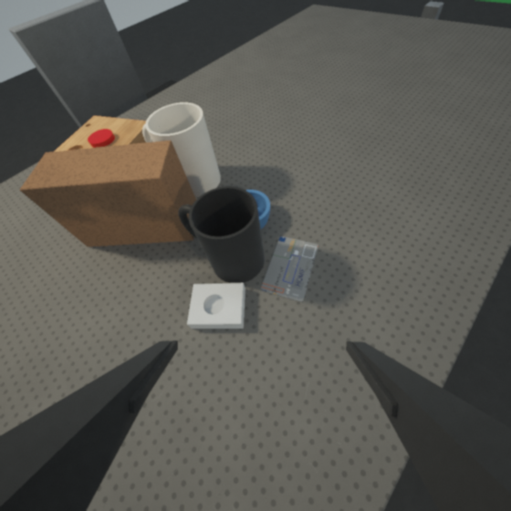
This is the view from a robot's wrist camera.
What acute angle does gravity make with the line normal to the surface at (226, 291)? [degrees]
1
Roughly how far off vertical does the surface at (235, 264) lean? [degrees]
0
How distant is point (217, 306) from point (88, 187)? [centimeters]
19.7
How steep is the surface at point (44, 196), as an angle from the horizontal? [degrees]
90
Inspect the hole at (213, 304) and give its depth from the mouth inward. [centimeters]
0.8
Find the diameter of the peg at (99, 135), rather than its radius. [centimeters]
4.5
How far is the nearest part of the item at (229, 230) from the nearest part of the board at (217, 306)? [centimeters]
0.7
